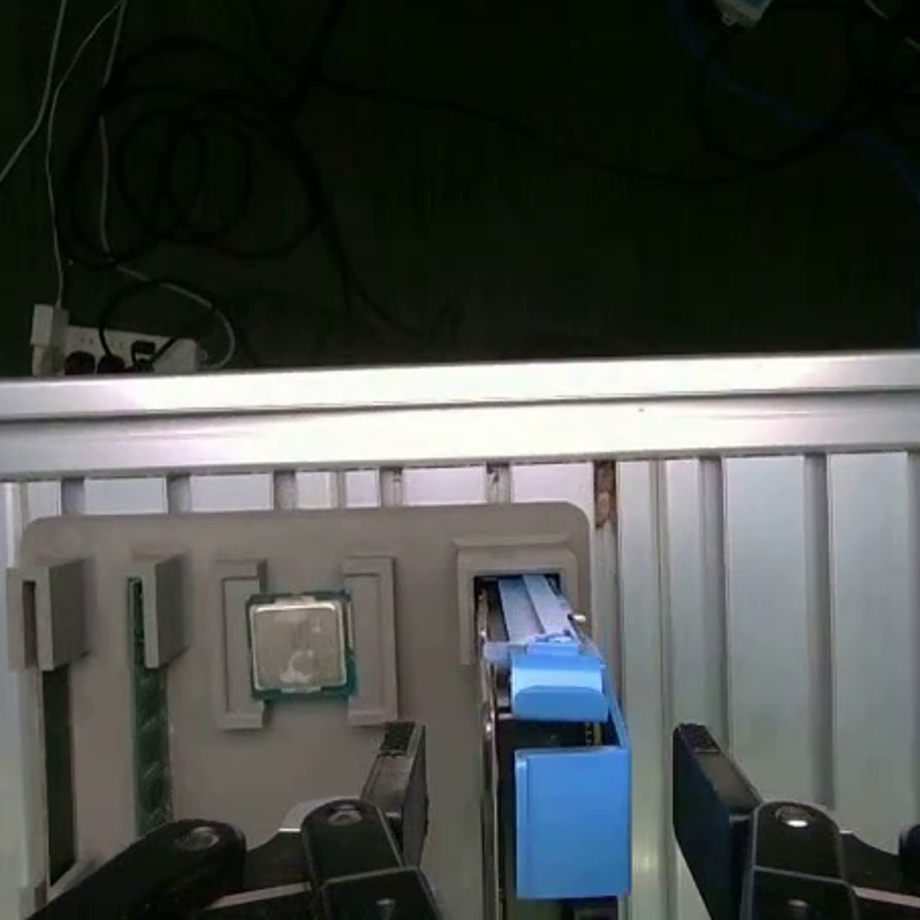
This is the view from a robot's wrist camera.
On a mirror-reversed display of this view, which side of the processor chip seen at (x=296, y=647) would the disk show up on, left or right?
Left
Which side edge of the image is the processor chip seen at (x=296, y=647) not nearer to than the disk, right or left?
Right
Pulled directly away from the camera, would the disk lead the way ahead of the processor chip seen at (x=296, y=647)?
No
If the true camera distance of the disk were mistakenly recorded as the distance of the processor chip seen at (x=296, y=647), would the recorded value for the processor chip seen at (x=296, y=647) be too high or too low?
Too low
